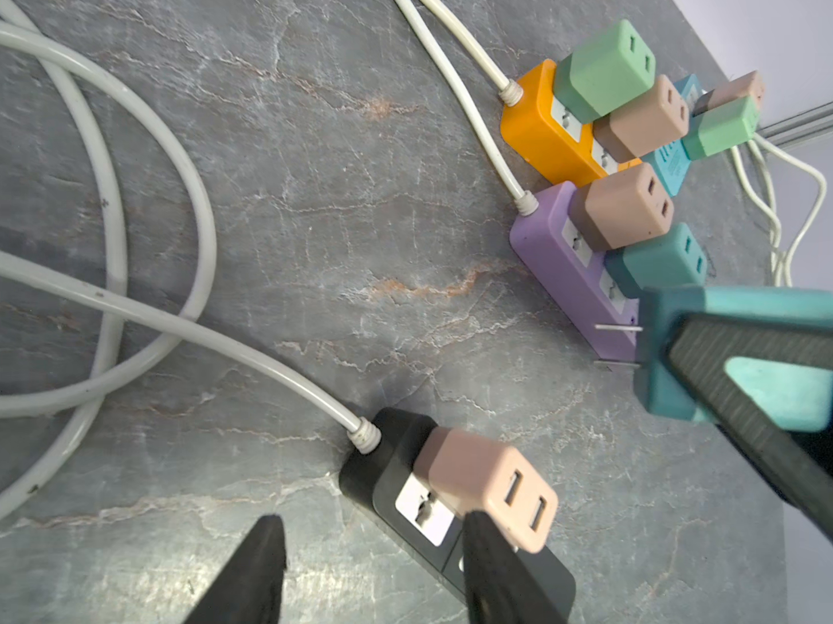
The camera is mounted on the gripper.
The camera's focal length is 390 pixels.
- If you traced a finger across the picture starting from its left side, would it hit the teal plug at 738,304 after the pink plug at 487,491?
(a) no (b) yes
- b
- Turned a quarter turn counterclockwise, would the teal plug at 738,304 sit above the pink plug at 487,491 in the picture?
(a) yes (b) no
- a
- To get the black strip at 384,455 sharp after focusing on the teal plug at 738,304, would the focus have to move closer in?
(a) no (b) yes
- a
- If the black strip at 384,455 and the teal plug at 738,304 were lined up directly in front of the lens without changing how far each is from it, which would stay fully visible, the teal plug at 738,304 or the black strip at 384,455?
(a) the teal plug (b) the black strip
- a
